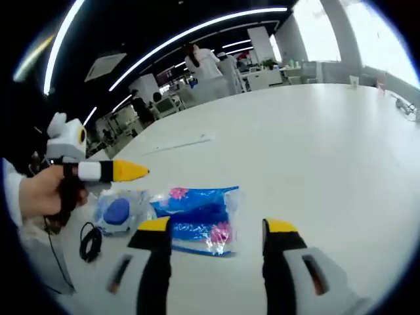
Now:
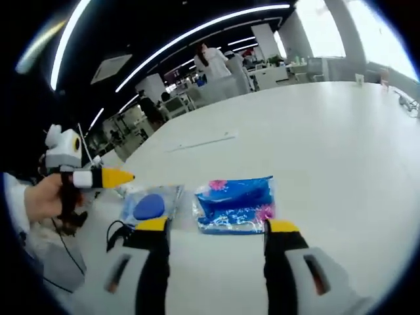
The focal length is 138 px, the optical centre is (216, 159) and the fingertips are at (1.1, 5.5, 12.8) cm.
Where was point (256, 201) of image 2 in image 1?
[213, 216]
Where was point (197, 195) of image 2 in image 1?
[152, 204]
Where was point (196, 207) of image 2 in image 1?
[151, 216]
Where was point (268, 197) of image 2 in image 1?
[224, 213]
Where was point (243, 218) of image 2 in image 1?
[197, 235]
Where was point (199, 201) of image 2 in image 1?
[154, 211]
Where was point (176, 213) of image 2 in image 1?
[136, 220]
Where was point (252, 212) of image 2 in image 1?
[207, 229]
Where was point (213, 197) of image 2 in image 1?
[170, 207]
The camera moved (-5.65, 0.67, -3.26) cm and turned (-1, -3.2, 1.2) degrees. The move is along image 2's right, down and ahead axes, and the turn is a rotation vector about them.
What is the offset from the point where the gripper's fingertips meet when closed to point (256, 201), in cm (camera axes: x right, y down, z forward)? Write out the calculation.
Same point in image 1: (213, 216)
Lens distortion: too large to triangulate
Depth ≈ 20.1 cm
Right of the camera ≈ 6.4 cm
Down from the camera ≈ 6.4 cm
Offset = (right, down, depth) - fingertips = (6.4, 6.4, 20.1) - (1.1, 5.5, 12.8) = (5.3, 0.9, 7.3) cm
Is that point where the fingertips would close? no
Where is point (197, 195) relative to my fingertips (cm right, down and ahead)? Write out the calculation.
Same point in image 1: (152, 204)
Lens distortion: too large to triangulate
Depth ≈ 23.8 cm
Right of the camera ≈ -3.4 cm
Down from the camera ≈ 6.4 cm
Offset = (right, down, depth) - fingertips = (-3.4, 6.4, 23.8) - (1.1, 5.5, 12.8) = (-4.5, 0.9, 11.0) cm
Is that point where the fingertips would close? no
